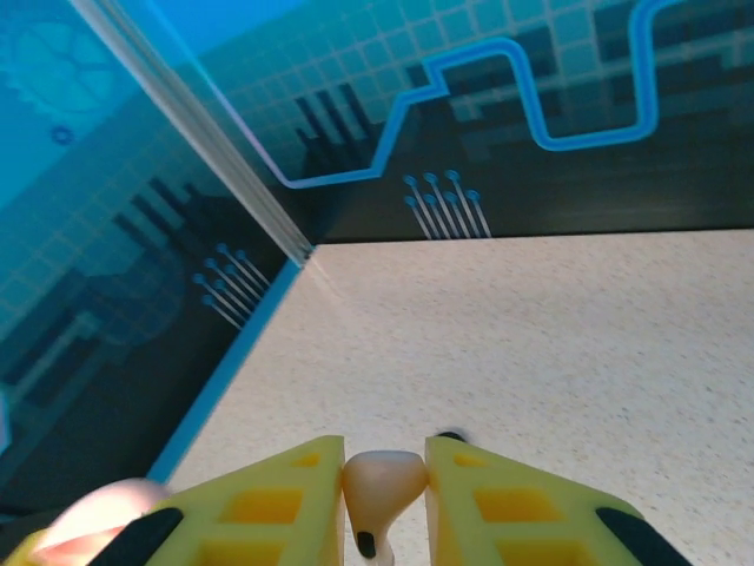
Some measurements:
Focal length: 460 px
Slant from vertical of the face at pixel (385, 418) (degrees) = 90
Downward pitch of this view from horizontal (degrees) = 38
